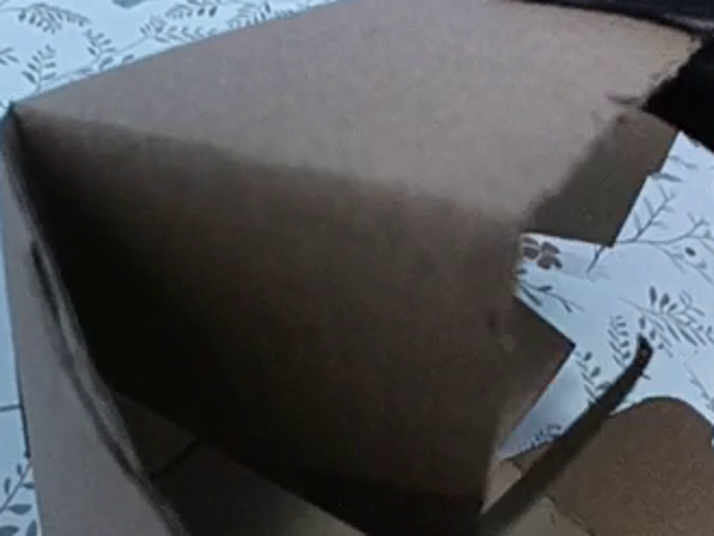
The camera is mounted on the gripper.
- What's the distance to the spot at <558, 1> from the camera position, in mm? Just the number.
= 105
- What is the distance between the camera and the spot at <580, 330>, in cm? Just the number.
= 25
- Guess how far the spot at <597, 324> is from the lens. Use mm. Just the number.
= 261
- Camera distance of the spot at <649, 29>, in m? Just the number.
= 0.09
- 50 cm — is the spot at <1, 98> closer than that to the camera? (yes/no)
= yes
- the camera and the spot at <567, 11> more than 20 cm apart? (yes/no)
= no
